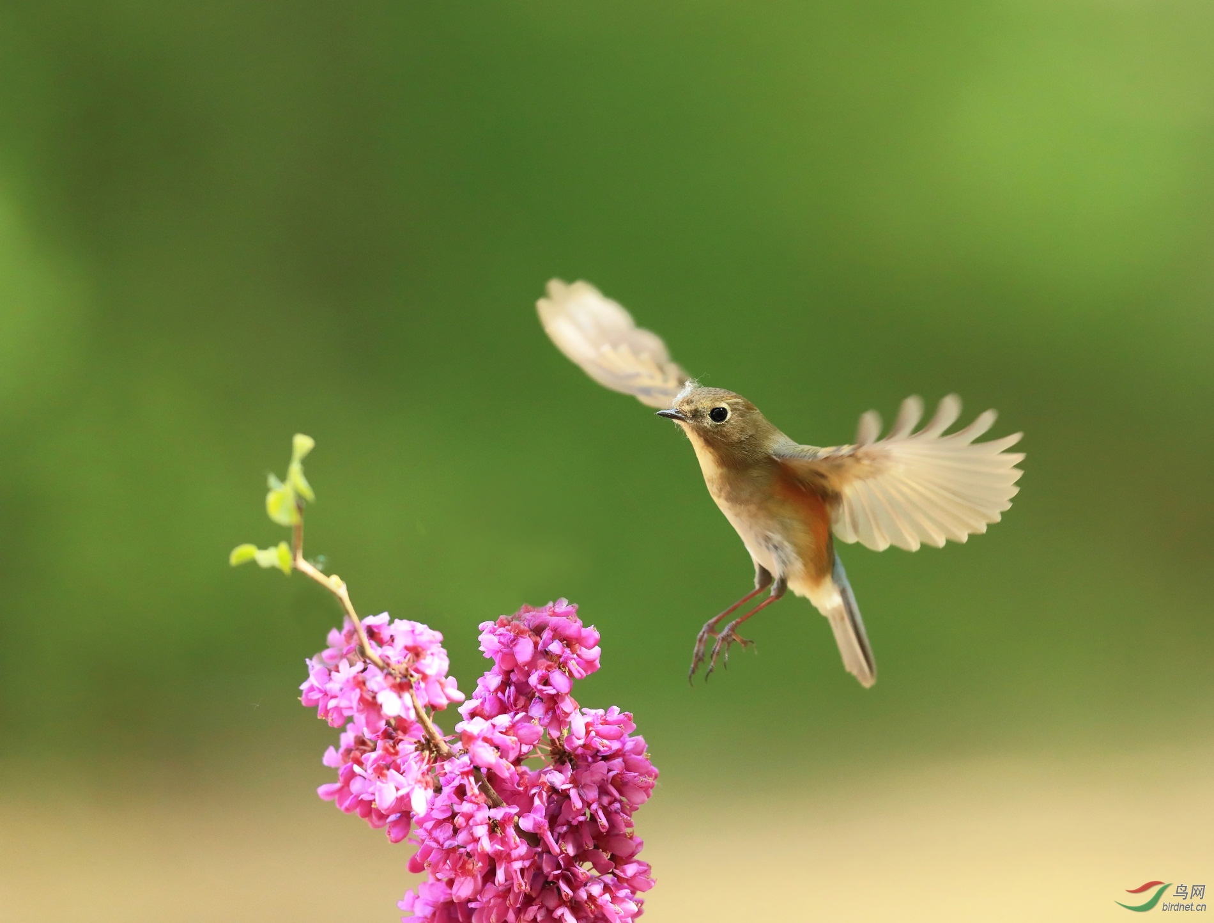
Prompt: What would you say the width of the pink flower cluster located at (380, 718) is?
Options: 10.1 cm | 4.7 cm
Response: 4.7 cm

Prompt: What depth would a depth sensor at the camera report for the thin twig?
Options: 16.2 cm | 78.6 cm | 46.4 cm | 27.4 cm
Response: 46.4 cm

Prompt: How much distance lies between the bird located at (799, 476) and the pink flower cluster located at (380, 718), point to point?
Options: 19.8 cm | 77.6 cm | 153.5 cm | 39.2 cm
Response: 19.8 cm

